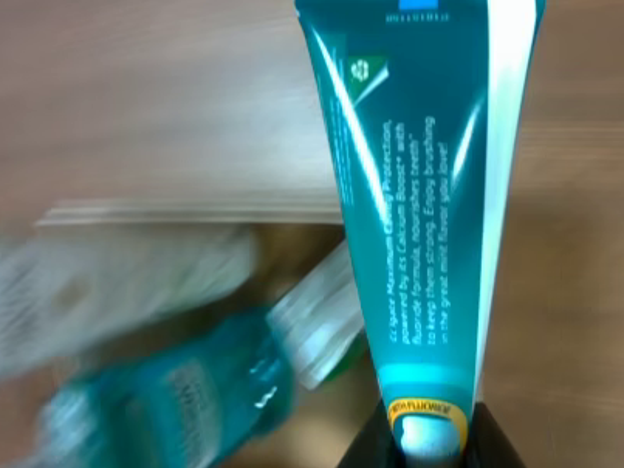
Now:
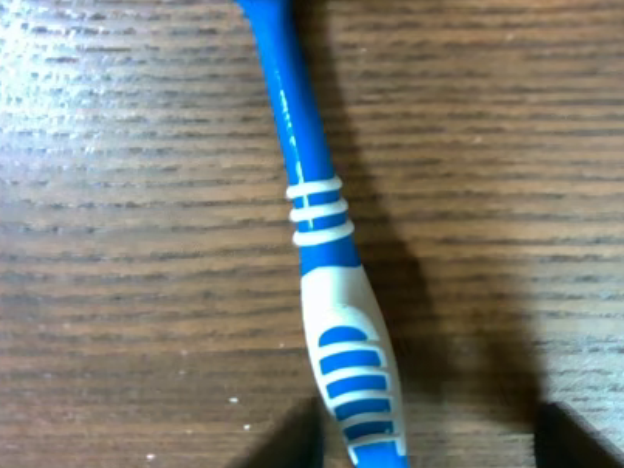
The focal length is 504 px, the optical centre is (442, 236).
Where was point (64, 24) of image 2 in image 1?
out of view
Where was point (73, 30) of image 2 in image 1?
out of view
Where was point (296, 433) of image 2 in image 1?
on the gripper
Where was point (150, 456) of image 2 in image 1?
out of view
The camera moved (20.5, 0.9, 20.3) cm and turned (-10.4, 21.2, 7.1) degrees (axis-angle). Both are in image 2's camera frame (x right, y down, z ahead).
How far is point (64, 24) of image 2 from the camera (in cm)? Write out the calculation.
Same point in image 1: out of view, so can't triangulate
Estimated depth ≈ 7.2 cm
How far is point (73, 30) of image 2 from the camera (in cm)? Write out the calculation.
Same point in image 1: out of view, so can't triangulate
Estimated depth ≈ 7.2 cm
